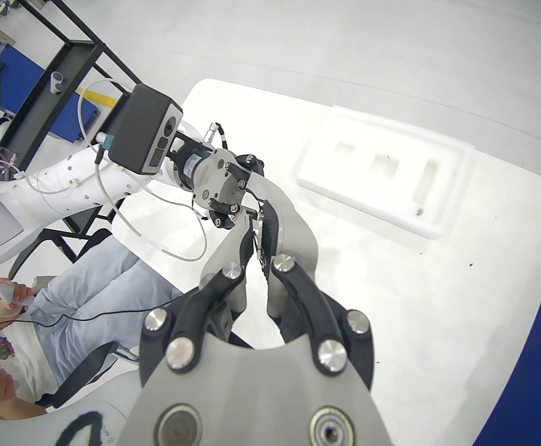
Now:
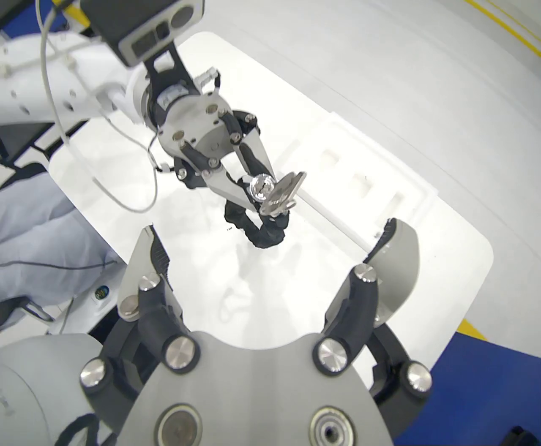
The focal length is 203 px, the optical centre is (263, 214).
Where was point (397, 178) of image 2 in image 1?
[424, 146]
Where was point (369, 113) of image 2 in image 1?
[382, 89]
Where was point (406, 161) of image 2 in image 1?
[440, 123]
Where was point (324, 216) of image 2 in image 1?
[355, 208]
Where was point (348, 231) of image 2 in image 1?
[385, 217]
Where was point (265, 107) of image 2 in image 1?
[271, 124]
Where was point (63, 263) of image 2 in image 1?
[138, 307]
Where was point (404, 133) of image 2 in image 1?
[427, 96]
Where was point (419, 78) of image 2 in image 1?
[424, 35]
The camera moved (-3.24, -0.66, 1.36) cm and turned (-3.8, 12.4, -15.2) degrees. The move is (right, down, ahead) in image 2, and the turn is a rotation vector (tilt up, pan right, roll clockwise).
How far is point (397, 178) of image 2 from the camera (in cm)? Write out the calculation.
Same point in image 1: (424, 146)
Lens distortion: too large to triangulate
Depth ~ 44.5 cm
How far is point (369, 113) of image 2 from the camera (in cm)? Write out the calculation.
Same point in image 1: (382, 89)
Lens distortion: too large to triangulate
Depth ~ 117.0 cm
